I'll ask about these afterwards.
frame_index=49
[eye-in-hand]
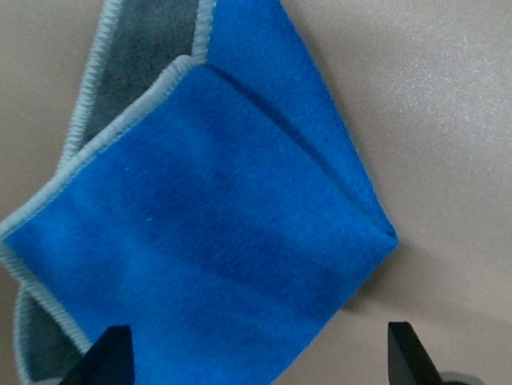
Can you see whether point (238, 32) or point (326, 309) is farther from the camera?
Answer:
That would be point (326, 309).
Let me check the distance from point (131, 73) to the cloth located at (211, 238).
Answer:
About 7.1 centimeters apart.
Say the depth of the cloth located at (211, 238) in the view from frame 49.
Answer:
Maybe 17.5 centimeters.
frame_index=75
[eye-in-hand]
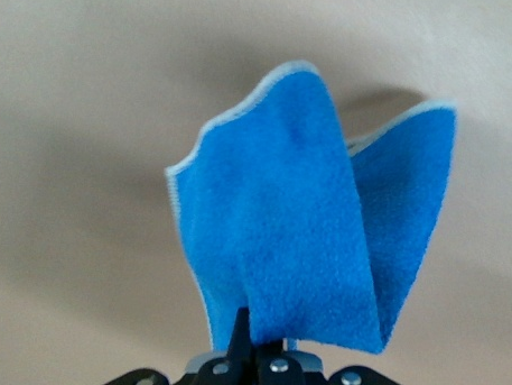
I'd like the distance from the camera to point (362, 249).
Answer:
That's 13.6 centimeters.
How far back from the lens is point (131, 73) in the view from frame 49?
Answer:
I'd estimate 16.8 centimeters.
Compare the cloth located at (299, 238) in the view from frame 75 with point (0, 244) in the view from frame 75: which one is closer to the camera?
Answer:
The cloth located at (299, 238) in the view from frame 75 is nearer the lens.
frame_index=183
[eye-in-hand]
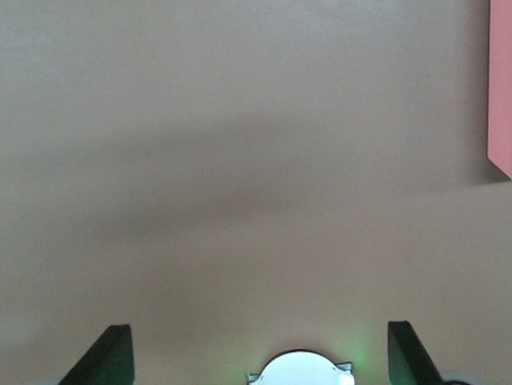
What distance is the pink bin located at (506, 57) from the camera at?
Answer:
Close to 51.7 centimeters.
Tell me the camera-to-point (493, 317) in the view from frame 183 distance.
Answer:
Its depth is about 71.3 centimeters.
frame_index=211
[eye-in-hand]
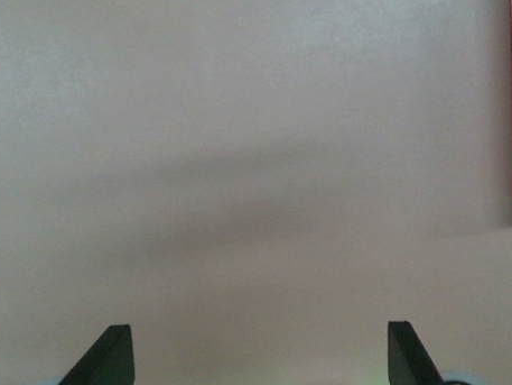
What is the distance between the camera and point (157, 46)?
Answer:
I'd estimate 61.5 centimeters.
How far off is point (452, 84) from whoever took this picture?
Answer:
Close to 57.5 centimeters.
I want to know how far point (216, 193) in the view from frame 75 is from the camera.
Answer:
Maybe 15.5 centimeters.
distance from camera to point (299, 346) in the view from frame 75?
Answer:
That's 32.3 centimeters.
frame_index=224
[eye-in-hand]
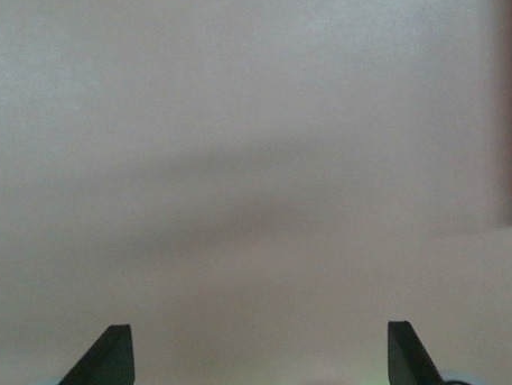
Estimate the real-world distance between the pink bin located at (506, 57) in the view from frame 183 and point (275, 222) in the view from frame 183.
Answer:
Around 39.6 centimeters, point to point.
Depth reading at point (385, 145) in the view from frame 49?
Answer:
Looks like 16.1 centimeters.
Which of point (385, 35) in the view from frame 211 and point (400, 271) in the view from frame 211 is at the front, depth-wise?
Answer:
Point (385, 35) in the view from frame 211, by the look of it.
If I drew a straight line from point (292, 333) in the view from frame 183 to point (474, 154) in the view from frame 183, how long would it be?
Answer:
That's roughly 41.8 centimeters.
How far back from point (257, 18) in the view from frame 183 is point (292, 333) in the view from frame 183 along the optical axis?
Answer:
Point (292, 333) in the view from frame 183 is 16.8 centimeters farther back.
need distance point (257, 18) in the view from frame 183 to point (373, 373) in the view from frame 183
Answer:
Approximately 62.1 centimeters.
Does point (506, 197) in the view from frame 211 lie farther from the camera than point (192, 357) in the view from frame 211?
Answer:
no
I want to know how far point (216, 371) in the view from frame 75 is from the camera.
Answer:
Approximately 11.8 centimeters.
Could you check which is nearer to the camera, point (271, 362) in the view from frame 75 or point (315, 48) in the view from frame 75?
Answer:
I'd say point (271, 362) in the view from frame 75.
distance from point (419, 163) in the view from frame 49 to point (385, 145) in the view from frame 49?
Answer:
roughly 1.5 centimeters
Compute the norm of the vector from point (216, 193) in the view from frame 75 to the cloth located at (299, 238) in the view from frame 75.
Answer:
approx 3.6 centimeters
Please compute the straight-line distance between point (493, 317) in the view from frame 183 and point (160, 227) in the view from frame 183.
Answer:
About 57.4 centimeters, straight-line.
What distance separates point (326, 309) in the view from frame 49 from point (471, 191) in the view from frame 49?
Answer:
Estimated: 7.4 centimeters.
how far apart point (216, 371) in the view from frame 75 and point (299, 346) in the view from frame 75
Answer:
I'd say 22.0 centimeters.
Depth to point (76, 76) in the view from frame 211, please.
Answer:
Roughly 64.2 centimeters.
